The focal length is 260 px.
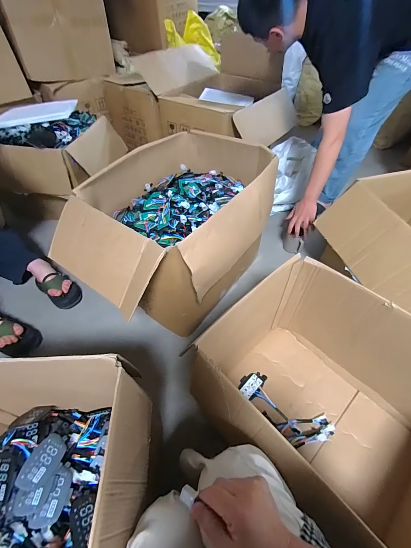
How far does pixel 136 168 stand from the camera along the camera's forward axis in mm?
988

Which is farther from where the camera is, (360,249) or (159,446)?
(360,249)

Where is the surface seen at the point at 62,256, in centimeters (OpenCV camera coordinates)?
(-44.8, -5.6, 81.2)

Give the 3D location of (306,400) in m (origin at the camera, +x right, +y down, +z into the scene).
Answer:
(0.337, 0.424, 0.865)

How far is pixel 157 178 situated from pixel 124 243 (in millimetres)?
501

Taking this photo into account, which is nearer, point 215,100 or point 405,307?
point 405,307

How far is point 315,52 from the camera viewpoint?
2.999 ft

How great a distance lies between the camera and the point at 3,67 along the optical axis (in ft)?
4.51

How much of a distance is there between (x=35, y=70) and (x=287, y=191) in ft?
4.89

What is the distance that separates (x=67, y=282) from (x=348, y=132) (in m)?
1.38

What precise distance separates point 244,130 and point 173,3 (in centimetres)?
131.0

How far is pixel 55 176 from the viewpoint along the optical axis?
1179 mm

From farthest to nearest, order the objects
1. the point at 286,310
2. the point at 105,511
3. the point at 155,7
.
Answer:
the point at 155,7, the point at 286,310, the point at 105,511

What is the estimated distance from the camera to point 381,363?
0.79 m

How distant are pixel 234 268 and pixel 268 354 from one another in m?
0.34

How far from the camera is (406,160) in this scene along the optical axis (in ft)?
5.68

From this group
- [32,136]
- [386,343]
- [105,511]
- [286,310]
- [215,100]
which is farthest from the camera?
[215,100]

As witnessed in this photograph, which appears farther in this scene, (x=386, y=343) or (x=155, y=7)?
(x=155, y=7)

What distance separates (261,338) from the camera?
984 millimetres

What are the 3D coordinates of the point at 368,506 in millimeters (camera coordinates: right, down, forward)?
(440, 627, 697)

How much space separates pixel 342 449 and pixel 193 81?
71.14 inches

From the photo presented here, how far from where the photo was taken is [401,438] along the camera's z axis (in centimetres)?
76.5

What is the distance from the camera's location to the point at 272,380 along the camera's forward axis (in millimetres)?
900
